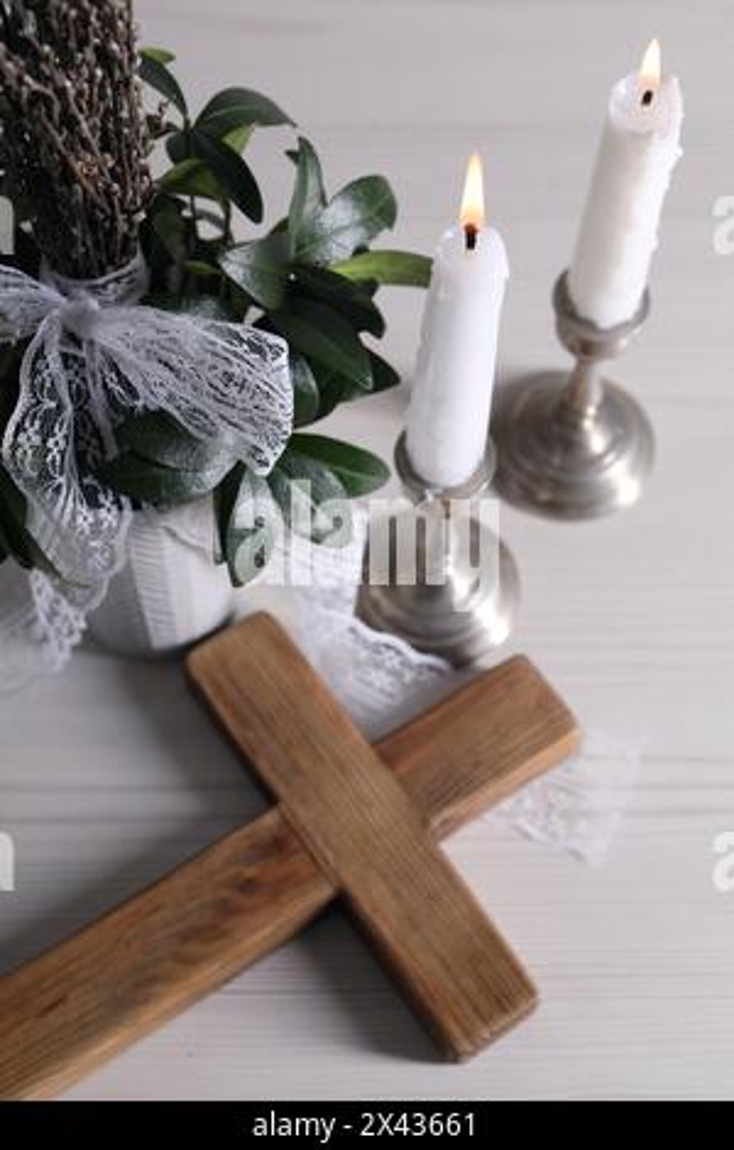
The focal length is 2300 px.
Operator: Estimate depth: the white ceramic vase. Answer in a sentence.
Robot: Relative to the camera, the white ceramic vase sits at a depth of 76.7 cm.
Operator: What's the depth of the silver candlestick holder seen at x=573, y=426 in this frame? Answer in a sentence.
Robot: The silver candlestick holder seen at x=573, y=426 sits 84.8 cm from the camera.
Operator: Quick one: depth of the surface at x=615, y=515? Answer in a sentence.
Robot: From where the picture was taken, the surface at x=615, y=515 is about 84.1 cm away.
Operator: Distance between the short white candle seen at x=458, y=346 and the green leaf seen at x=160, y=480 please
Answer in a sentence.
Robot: The estimated distance from the green leaf seen at x=160, y=480 to the short white candle seen at x=458, y=346 is 10.0 cm.
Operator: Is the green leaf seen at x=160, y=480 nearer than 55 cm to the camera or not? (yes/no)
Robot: No
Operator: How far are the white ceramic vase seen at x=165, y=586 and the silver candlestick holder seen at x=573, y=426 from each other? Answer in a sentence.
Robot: distance from the white ceramic vase seen at x=165, y=586 to the silver candlestick holder seen at x=573, y=426 is roughly 17.5 cm
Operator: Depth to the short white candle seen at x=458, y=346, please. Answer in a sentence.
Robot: The range from the camera to the short white candle seen at x=458, y=346 is 70.3 cm.
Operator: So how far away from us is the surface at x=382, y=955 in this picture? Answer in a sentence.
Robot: The estimated depth of the surface at x=382, y=955 from the camera is 75.4 cm.
